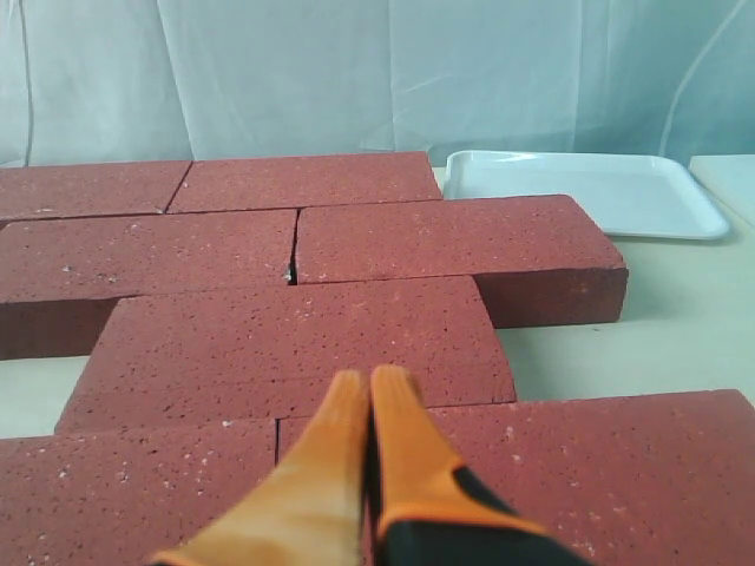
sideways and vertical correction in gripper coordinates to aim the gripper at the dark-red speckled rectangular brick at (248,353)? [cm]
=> left: 7.1 centimetres, then down: 9.7 centimetres
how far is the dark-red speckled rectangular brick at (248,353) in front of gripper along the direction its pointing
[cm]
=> approximately 19.6 centimetres
